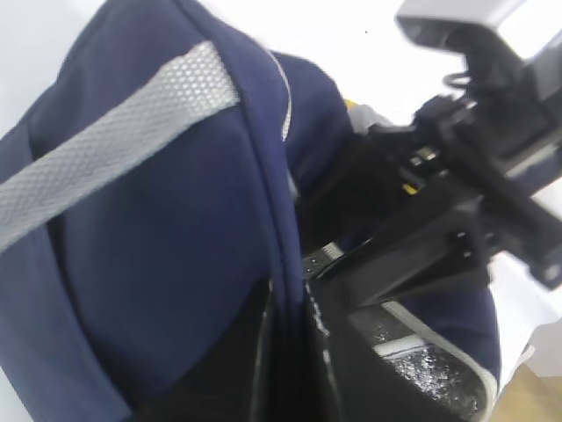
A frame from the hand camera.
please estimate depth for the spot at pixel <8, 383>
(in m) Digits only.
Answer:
0.251
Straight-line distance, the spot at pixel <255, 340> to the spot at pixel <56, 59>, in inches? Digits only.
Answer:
13.8
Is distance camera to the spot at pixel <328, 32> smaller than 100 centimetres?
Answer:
yep
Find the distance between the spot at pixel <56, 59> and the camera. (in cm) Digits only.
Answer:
35.3
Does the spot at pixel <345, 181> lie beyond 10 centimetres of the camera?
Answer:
yep
